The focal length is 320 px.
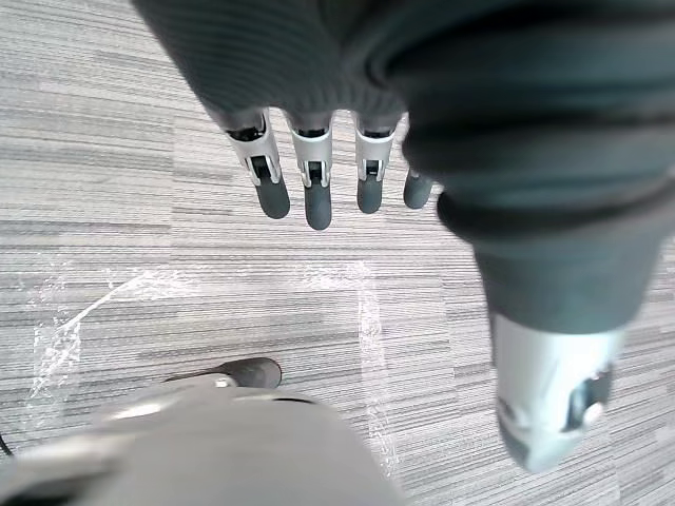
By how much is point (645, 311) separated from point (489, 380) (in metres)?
0.638

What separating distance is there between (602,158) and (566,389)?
0.153 feet

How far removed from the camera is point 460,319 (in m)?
0.662

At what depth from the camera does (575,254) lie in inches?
2.05

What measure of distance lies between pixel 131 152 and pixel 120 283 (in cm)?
20.4

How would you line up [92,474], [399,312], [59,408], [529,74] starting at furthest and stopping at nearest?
[399,312]
[59,408]
[92,474]
[529,74]

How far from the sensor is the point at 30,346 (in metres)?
0.426

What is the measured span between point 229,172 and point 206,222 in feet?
0.318

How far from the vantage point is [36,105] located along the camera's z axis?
465 mm

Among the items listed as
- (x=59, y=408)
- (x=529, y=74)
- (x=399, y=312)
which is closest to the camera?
(x=529, y=74)

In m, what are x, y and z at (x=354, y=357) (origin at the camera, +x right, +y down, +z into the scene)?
(0.015, 0.171, 0.569)

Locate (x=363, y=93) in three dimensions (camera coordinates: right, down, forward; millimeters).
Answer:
(4, -40, 76)

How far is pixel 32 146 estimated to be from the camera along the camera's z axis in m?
0.457

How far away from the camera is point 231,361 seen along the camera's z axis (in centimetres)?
50.0

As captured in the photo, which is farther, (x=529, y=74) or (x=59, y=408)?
(x=59, y=408)

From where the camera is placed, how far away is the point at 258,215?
0.550 meters

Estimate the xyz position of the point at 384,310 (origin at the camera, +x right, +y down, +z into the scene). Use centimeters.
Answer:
(7.2, 9.1, 60.4)

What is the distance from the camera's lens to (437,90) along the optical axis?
0.054 meters

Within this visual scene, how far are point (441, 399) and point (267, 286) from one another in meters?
0.397

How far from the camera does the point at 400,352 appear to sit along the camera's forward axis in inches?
23.68

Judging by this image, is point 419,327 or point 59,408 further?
point 419,327

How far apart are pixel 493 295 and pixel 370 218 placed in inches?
22.29
